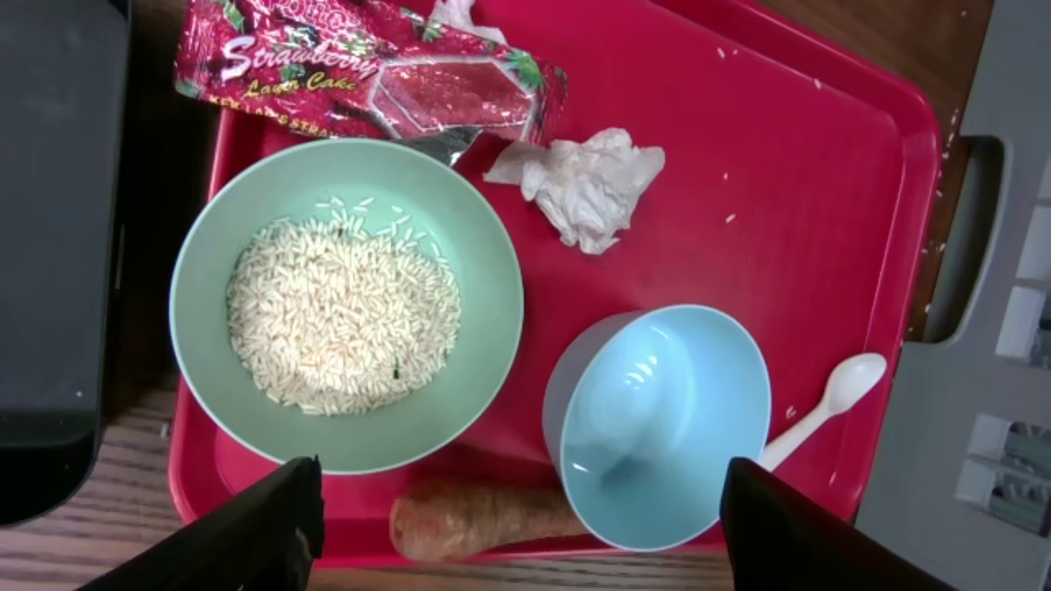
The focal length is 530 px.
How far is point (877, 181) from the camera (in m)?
0.345
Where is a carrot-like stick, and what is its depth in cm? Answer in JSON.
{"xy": [457, 517], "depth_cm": 22.3}
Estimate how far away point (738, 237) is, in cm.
30.5
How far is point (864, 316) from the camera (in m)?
0.356
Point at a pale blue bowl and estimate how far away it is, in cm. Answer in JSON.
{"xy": [659, 386], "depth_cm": 29.5}
